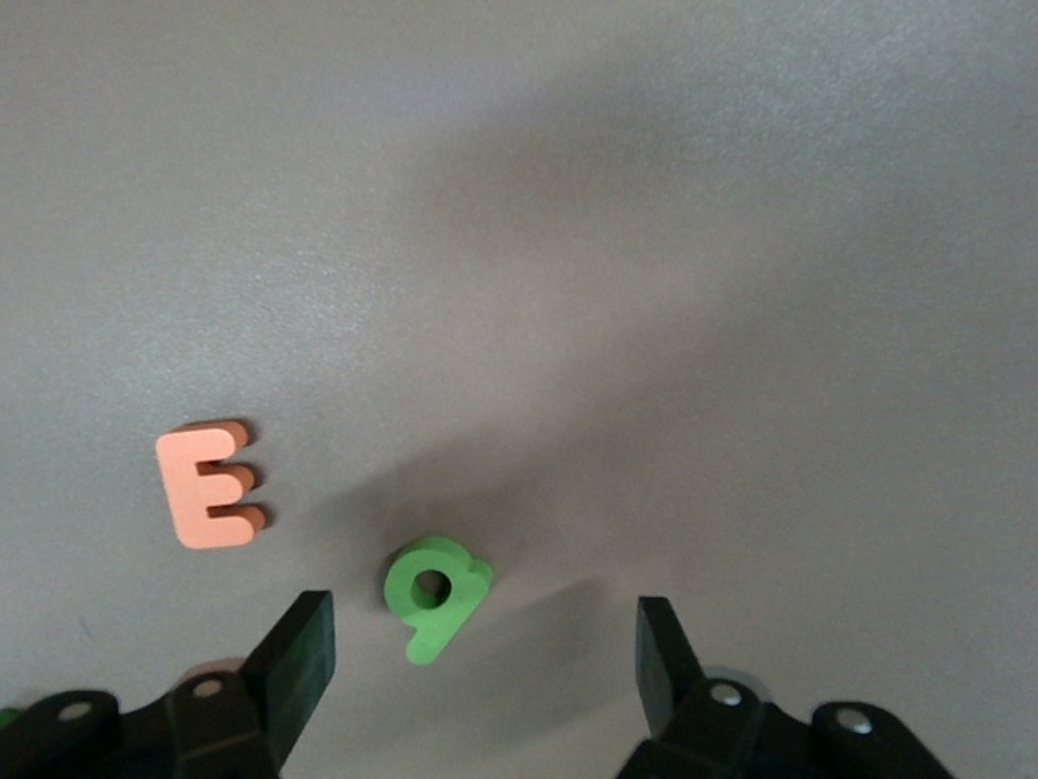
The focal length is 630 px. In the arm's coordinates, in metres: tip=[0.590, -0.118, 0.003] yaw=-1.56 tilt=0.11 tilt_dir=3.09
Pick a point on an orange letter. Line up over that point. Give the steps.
Orange letter: pixel (200, 487)
Where the gripper would land: (486, 615)
Error right in the picture ≈ -0.070 m
Error up in the picture ≈ 0.041 m
Picture right, in the arm's axes = (cos(yaw), sin(yaw)) = (cos(-1.56), sin(-1.56)) = (0.011, -1.000)
Picture up, in the arm's axes = (-sin(yaw), cos(yaw)) = (1.000, 0.011)
Move = error right × picture right + error up × picture up = -0.070 × (0.011, -1.000) + 0.041 × (1.000, 0.011) = (0.040, 0.070) m
Goal = tip + move = (0.590, -0.118) + (0.040, 0.070) = (0.630, -0.048) m
Length of the move = √(0.040² + 0.070²) = 0.081 m
Lined up before moving (within 0.02 m)? 0.081 ≥ 0.02, so no
